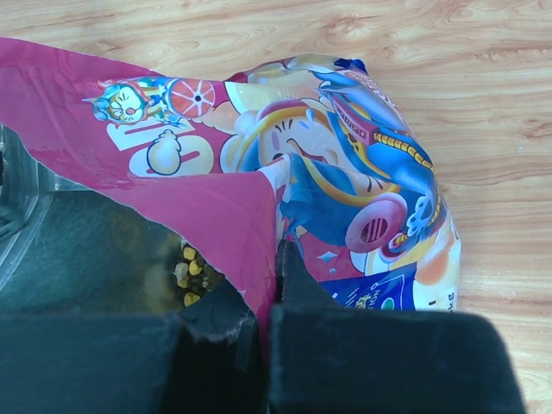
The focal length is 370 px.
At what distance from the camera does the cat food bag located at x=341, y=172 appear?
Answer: 17.3 cm
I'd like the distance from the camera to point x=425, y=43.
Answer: 38.1 cm
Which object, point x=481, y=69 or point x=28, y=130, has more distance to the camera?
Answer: Point x=481, y=69
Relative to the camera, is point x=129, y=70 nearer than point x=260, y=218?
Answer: No
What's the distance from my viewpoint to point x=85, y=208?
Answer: 18.9 cm
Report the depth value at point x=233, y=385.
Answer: 6.1 cm
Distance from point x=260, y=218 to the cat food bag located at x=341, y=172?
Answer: 7.2 cm
